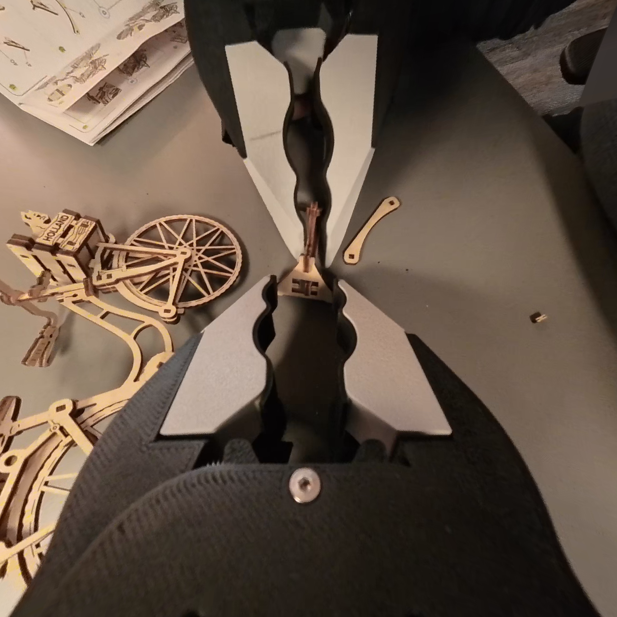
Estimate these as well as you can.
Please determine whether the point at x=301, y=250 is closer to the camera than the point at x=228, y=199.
Yes
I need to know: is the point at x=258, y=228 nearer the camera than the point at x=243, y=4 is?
No
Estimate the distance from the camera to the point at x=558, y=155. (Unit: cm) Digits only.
17.9
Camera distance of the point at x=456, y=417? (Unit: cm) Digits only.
6.7
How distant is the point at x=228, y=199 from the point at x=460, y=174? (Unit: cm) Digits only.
16.0
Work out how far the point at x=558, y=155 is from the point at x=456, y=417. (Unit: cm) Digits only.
22.1
